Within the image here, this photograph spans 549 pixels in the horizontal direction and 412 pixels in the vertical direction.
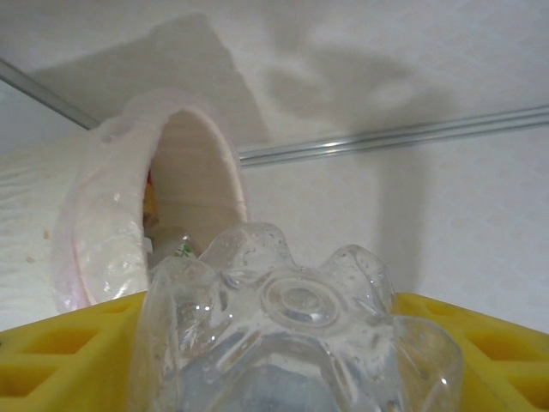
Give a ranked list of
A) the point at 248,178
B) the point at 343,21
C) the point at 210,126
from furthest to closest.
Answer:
the point at 248,178
the point at 343,21
the point at 210,126

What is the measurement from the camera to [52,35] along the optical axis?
1.422ft

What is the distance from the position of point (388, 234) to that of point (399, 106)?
0.280 m

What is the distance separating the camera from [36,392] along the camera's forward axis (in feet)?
0.168

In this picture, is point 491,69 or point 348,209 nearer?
point 491,69

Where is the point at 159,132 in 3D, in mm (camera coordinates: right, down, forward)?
(-88, -56, 259)

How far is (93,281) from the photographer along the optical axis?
0.232m

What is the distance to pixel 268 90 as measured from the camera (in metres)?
0.584

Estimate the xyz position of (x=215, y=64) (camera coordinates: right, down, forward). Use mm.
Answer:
(-87, -211, 505)

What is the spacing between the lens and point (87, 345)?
0.064 m

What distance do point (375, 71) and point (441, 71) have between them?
0.375 feet

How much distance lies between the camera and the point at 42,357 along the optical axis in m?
0.060

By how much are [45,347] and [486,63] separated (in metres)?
0.665

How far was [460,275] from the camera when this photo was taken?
0.705 metres

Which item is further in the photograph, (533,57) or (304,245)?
(304,245)

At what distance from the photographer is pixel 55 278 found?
0.802 ft

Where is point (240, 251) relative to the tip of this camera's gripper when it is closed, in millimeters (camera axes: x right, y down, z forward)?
(-11, -16, 3)

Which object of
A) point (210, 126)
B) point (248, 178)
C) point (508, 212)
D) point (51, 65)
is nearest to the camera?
point (210, 126)

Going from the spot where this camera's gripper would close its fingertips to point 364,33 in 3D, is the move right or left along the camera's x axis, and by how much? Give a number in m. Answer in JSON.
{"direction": "right", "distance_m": 0.125}

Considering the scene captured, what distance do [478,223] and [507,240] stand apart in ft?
0.211

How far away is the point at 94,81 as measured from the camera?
20.88 inches

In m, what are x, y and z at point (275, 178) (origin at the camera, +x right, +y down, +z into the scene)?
(0.006, -0.067, 0.849)

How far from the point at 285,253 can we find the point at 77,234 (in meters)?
0.199

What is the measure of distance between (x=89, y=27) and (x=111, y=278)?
36.0cm

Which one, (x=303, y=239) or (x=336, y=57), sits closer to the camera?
(x=336, y=57)

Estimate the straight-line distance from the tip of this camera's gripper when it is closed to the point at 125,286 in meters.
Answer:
0.165

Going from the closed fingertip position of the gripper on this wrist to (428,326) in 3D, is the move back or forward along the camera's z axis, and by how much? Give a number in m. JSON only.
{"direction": "back", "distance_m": 0.023}
